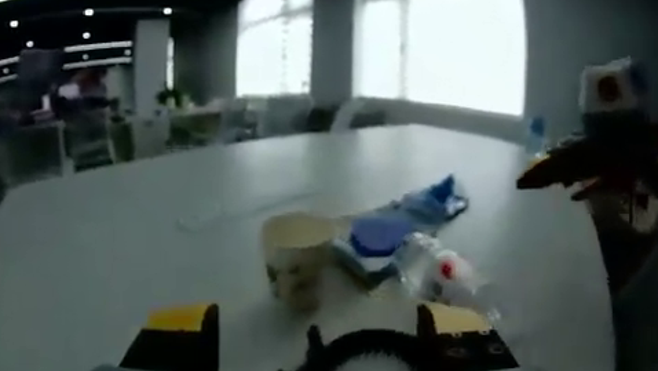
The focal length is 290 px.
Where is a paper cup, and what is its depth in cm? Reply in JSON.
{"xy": [302, 250], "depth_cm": 23.6}
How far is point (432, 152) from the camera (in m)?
1.08
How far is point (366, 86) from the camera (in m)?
2.91
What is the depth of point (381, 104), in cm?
279.3
